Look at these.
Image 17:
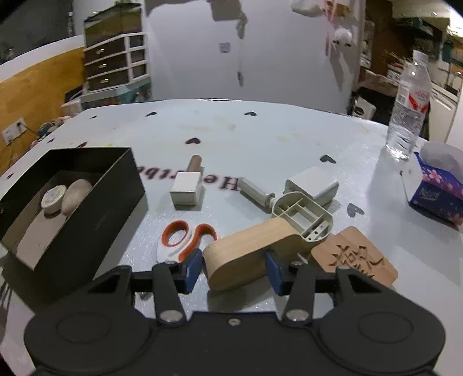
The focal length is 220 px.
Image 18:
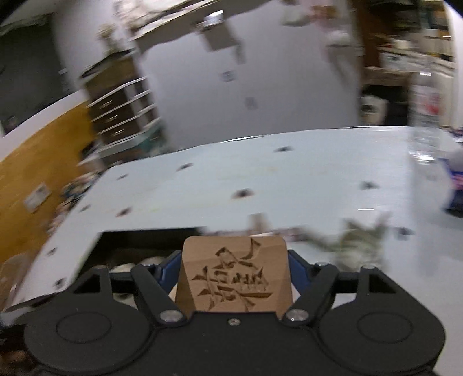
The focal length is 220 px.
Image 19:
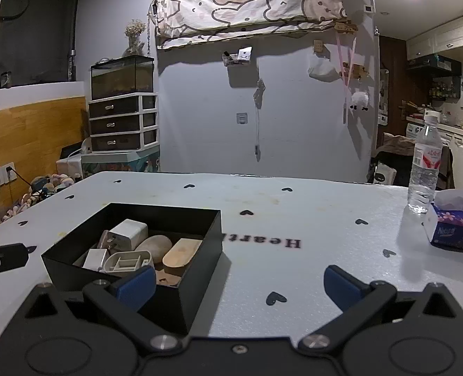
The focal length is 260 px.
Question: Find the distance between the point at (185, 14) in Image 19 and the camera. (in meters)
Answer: Around 1.11 m.

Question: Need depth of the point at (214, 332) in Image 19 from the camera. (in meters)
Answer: Around 0.24 m.

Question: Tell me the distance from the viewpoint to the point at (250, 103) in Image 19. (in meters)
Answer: Around 1.23 m.

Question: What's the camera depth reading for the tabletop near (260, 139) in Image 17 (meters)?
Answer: Around 0.37 m.

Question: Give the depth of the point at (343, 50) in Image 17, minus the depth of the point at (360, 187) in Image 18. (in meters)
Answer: 0.41 m.

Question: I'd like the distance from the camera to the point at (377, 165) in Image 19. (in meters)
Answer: Around 1.12 m.

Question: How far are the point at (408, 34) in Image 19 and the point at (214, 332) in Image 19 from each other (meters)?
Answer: Around 3.46 m.

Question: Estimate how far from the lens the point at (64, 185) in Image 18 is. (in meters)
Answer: Around 1.00 m.

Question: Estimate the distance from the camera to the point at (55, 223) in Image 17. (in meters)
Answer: Around 0.22 m.

